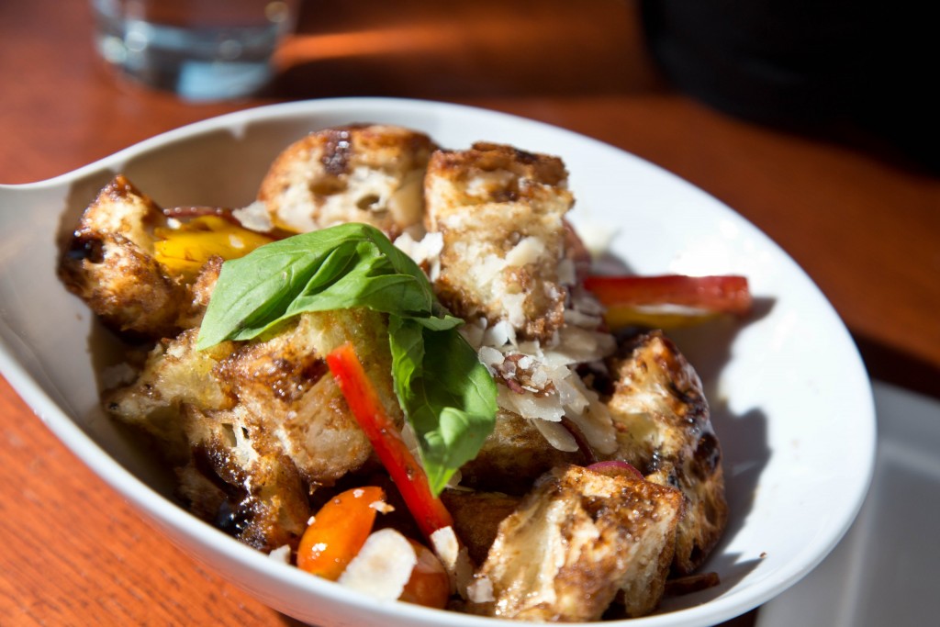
Range to the toasted bread cube near (671,438) in mm? No need to be exact. Answer in JSON.

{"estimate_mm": 293}

Give me a length estimate for the toasted bread cube near (671,438). Give it in mm. No need to be exact. Answer in JSON.

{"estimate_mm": 50}

What distance separates the red pepper strip near (386,441) from the camera in mm? No need to be exact. Answer in JSON.

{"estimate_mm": 266}

